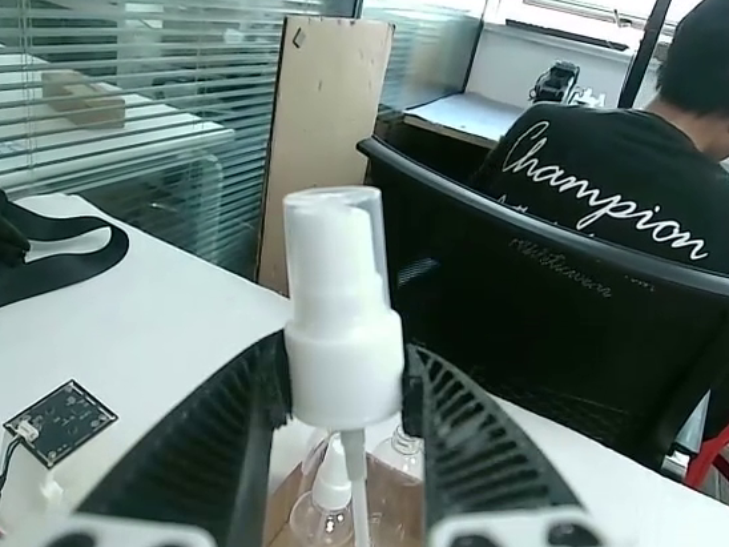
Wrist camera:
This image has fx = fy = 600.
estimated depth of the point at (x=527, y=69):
221 cm
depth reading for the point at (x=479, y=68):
229 cm
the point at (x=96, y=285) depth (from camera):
69 cm
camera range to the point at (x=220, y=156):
128 cm
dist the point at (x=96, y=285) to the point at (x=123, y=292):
3 cm
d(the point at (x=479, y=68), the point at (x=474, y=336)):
174 cm
